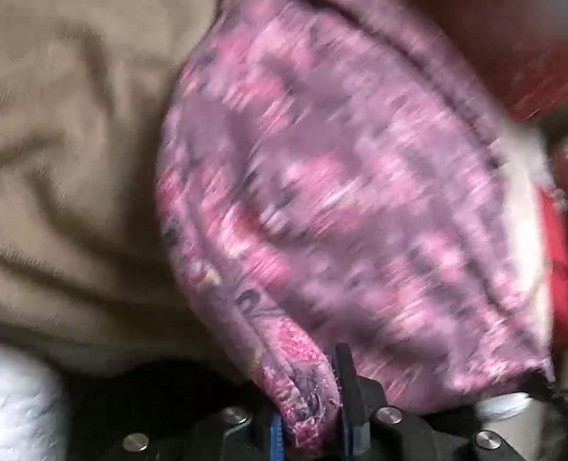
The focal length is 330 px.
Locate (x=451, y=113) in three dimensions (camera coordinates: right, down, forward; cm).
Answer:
(21.2, -15.9, 36.6)

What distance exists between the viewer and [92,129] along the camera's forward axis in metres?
0.153

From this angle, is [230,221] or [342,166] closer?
[230,221]

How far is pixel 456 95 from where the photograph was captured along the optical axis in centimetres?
38.8

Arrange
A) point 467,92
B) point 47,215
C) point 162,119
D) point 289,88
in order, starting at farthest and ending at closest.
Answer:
point 467,92
point 289,88
point 162,119
point 47,215

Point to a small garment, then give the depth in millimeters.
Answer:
(327, 176), 206 millimeters

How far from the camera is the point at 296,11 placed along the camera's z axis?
256mm

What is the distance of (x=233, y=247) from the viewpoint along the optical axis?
0.539ft

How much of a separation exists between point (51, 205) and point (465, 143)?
430 millimetres

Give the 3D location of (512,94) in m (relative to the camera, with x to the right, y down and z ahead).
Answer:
(0.551, -0.364, 0.612)

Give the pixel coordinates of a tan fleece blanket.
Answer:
(36, 108)

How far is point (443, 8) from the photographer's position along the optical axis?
0.493 meters

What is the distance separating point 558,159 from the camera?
0.766m

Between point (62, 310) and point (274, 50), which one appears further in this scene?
point (274, 50)

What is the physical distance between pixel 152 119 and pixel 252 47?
0.315 ft

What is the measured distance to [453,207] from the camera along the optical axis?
0.958 feet

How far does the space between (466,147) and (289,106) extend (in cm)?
27.6

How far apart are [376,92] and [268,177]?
158mm

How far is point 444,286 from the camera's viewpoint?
241mm
